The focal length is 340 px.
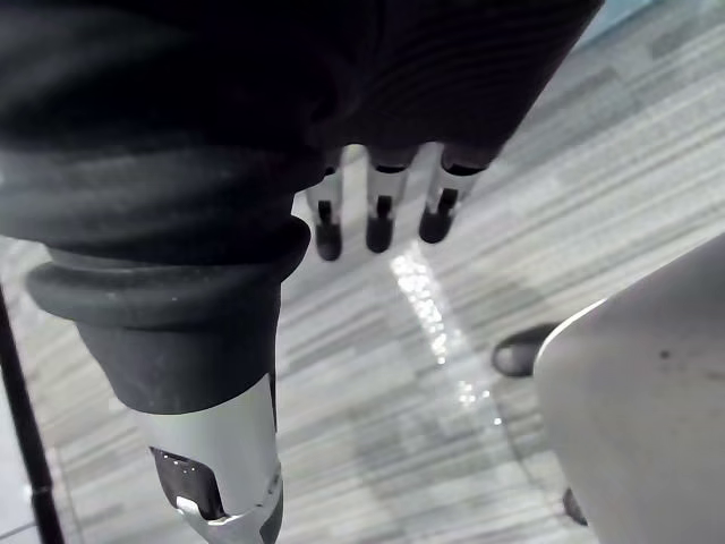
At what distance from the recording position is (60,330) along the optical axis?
92.6 cm

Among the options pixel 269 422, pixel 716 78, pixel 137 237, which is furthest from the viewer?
pixel 716 78

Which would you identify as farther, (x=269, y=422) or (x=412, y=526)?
(x=412, y=526)

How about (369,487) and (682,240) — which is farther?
(369,487)

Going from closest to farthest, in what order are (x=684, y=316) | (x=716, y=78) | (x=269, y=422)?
(x=269, y=422), (x=684, y=316), (x=716, y=78)

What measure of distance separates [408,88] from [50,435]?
1.254 meters

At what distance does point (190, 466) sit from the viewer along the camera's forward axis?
0.065 meters

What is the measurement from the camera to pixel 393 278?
600 mm

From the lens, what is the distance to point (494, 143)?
0.095m

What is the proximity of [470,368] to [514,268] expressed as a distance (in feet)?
0.570

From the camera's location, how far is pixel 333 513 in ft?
2.014

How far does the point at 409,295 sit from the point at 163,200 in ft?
1.841

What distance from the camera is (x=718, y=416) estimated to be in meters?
0.112

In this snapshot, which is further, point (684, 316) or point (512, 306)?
point (512, 306)

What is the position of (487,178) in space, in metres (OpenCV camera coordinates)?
(0.218, -0.172, 0.560)

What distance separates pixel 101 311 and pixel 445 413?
583 mm

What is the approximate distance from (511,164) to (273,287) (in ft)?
1.929

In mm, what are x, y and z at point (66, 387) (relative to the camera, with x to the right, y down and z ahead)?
(-758, 272, 898)

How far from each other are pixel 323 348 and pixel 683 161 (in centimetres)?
62.2

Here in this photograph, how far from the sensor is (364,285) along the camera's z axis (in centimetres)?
62.5

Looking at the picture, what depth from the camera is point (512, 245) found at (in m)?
0.536

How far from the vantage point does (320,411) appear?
63.6cm

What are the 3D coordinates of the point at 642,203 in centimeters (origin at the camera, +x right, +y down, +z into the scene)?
(41.4, -11.5, 49.0)
